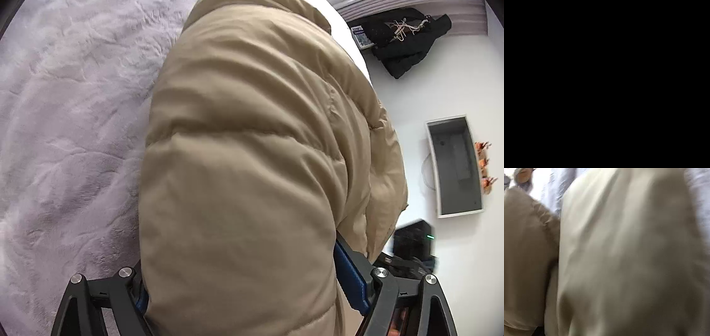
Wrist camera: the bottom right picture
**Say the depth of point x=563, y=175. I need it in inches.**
11.7 in

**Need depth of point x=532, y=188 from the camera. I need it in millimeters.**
533 mm

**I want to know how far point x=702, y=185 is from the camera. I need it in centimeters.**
9.3 cm

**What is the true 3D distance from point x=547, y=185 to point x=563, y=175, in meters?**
0.114 m

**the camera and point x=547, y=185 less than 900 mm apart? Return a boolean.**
true

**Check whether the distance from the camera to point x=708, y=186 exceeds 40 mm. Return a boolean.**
true

